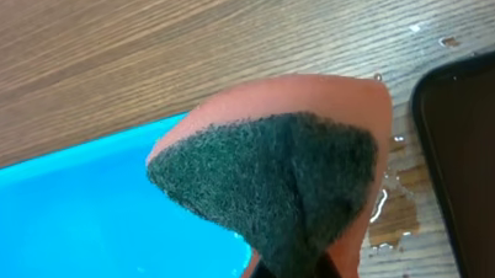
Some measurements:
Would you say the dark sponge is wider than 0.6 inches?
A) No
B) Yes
B
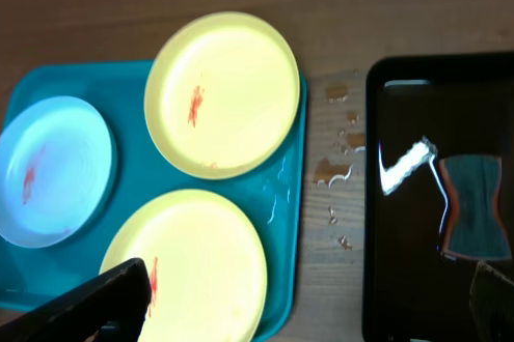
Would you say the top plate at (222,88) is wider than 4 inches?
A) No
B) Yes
B
